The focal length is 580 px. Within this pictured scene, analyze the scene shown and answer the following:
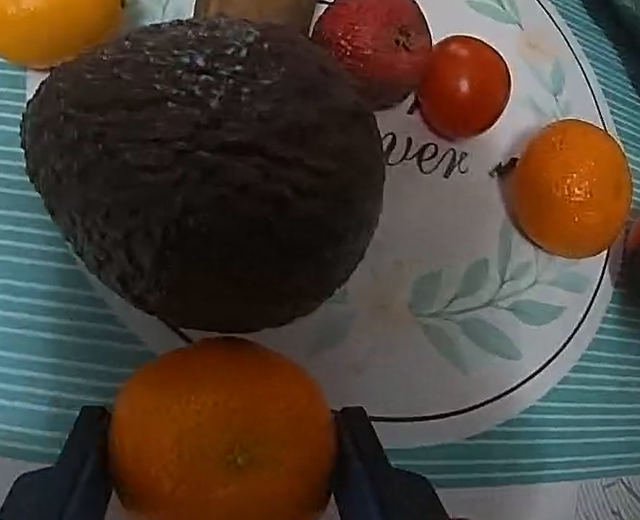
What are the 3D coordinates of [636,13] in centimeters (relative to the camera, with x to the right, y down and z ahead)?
(13.0, -9.6, 19.3)

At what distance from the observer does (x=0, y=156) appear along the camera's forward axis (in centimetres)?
12.6

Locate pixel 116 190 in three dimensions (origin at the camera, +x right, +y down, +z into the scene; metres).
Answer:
(-0.031, -0.011, 0.085)

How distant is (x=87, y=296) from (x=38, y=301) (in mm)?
12

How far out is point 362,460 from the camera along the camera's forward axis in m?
0.100

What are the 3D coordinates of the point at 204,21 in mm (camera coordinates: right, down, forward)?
(-19, -41, 93)

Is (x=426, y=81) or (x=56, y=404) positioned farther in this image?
(x=426, y=81)

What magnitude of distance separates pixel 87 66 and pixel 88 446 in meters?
0.068

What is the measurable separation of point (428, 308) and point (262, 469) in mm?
75

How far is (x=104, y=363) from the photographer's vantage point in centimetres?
12.4

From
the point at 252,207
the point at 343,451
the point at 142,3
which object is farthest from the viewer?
the point at 142,3

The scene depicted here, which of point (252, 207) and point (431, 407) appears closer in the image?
point (252, 207)

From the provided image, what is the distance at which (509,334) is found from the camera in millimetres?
165

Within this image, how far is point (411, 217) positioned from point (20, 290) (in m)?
0.104

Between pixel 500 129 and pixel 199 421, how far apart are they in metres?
0.138

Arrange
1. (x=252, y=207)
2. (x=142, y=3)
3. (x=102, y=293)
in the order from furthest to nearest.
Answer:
(x=142, y=3) > (x=102, y=293) > (x=252, y=207)

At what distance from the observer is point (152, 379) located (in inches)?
4.06

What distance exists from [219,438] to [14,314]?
60mm

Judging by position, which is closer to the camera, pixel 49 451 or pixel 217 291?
pixel 217 291

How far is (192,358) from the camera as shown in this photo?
10.6cm

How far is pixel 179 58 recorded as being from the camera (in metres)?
0.086

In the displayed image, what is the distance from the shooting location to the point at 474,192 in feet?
0.564

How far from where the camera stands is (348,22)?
0.140 meters
